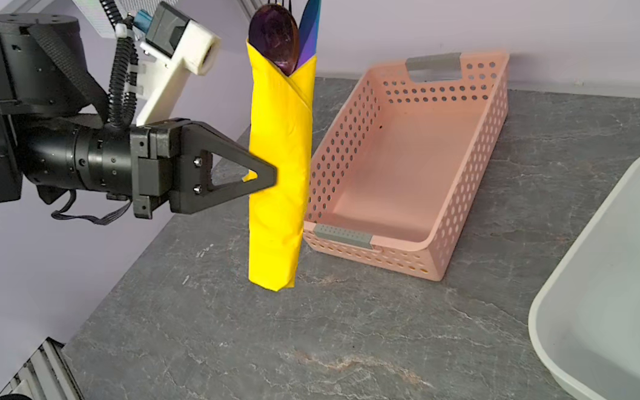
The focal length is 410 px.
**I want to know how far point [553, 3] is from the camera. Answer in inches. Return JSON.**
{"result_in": 20.9}

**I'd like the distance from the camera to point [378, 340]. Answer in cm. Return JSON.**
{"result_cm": 45.4}

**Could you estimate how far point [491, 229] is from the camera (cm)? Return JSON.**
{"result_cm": 48.0}

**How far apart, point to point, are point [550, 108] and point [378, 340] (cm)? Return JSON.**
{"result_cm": 36.1}

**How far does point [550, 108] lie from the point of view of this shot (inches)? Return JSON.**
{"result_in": 21.8}

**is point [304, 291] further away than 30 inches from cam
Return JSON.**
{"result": false}

